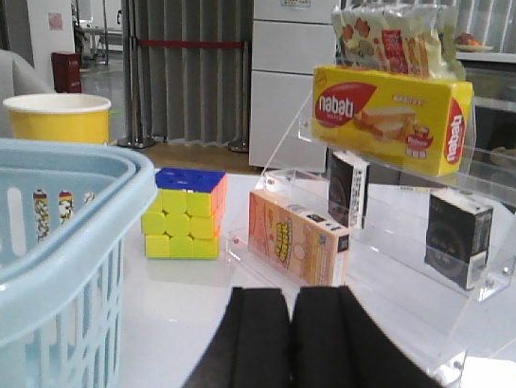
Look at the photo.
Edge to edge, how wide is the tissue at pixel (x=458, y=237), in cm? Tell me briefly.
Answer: The true width of the tissue at pixel (x=458, y=237) is 5.3cm.
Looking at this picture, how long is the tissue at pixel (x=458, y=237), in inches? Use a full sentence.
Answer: The longest side of the tissue at pixel (x=458, y=237) is approximately 3.1in.
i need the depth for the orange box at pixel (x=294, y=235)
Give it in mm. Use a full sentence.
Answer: The camera is separated from the orange box at pixel (x=294, y=235) by 521mm.
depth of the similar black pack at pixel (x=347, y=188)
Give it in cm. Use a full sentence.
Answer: Relative to the camera, the similar black pack at pixel (x=347, y=188) sits at a depth of 49.9cm.
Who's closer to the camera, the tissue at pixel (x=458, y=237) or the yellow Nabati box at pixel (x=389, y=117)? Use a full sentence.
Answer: In the depth comparison of the tissue at pixel (x=458, y=237) and the yellow Nabati box at pixel (x=389, y=117), the closer one is the tissue.
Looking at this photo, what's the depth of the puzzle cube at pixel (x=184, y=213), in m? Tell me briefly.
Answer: The depth of the puzzle cube at pixel (x=184, y=213) is 0.564m.
